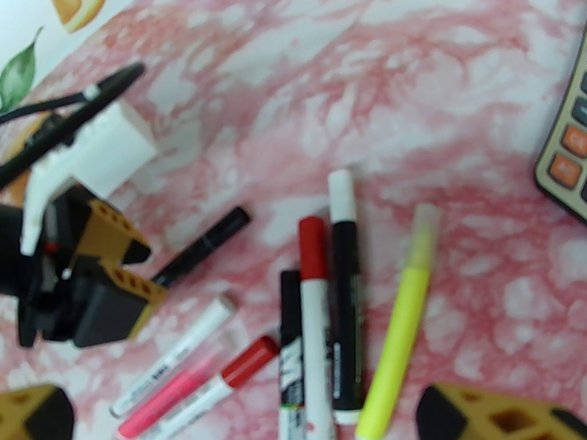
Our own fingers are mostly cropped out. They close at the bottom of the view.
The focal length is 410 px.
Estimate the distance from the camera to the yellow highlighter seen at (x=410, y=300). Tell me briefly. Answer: 7.4 inches.
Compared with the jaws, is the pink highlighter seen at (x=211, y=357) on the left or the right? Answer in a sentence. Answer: The answer is left.
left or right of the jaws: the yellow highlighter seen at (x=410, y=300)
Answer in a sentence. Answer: It's right for the yellow highlighter seen at (x=410, y=300).
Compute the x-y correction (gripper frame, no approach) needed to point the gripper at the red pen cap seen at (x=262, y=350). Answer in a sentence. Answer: The gripper should go 0.3 inches right and 3.5 inches down.
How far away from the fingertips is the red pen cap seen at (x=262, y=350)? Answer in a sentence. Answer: I estimate 5.6 inches.
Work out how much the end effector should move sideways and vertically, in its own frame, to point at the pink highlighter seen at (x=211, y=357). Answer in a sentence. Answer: Go 1.0 inches left and 4.7 inches down.
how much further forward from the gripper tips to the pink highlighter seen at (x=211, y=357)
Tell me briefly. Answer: 5.3 inches from the fingertips.
